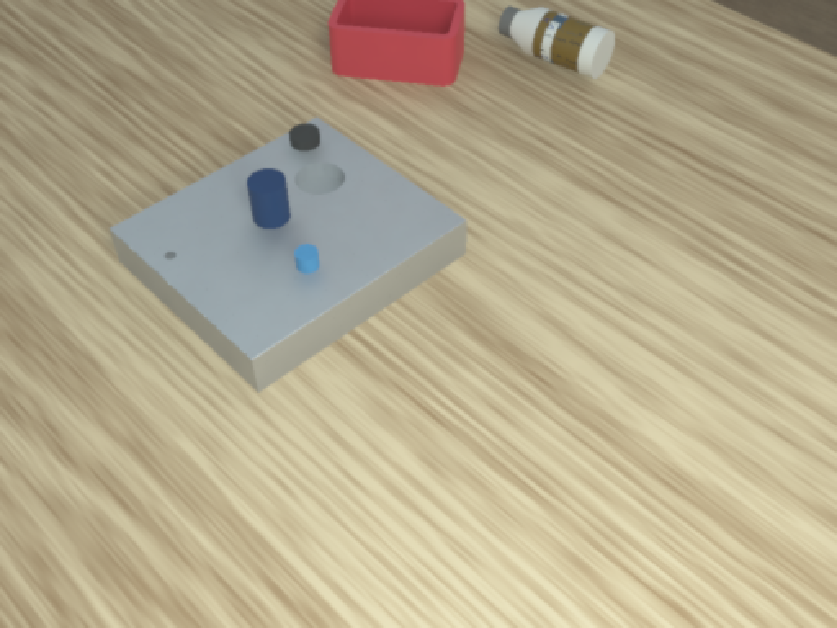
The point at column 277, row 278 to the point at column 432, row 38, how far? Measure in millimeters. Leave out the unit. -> 331
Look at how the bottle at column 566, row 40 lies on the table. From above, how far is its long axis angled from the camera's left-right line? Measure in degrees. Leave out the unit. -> 35
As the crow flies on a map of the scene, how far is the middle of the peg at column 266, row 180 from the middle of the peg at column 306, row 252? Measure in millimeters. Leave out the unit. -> 66
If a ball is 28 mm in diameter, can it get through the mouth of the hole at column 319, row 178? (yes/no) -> Yes
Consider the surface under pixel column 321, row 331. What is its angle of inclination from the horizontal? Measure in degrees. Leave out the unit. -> 90
